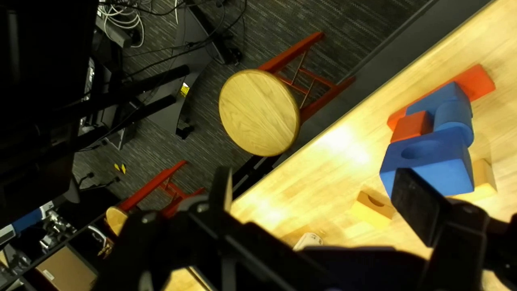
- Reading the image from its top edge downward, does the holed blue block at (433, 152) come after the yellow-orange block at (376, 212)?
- No
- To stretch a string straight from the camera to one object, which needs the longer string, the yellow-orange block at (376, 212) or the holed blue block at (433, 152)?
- The yellow-orange block
